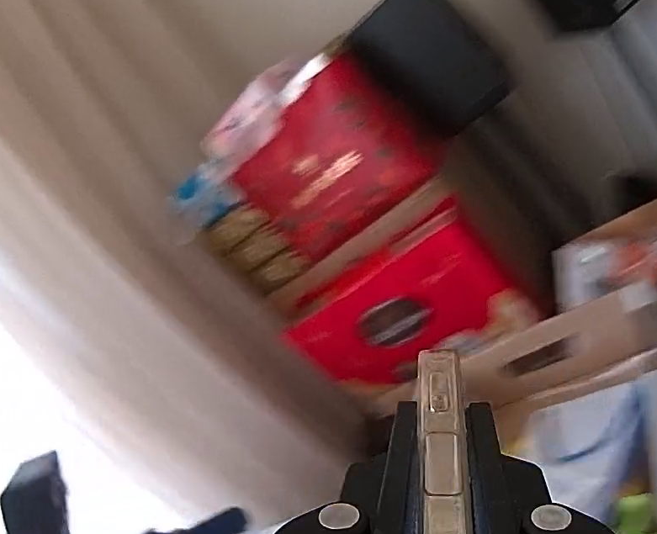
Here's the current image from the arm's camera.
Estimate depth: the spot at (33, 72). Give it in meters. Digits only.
0.739

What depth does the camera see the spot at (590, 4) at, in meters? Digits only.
0.612

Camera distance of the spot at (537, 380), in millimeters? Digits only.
362

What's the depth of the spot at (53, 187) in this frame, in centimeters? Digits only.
68.1

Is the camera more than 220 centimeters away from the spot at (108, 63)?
no

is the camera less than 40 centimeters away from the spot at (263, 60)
no

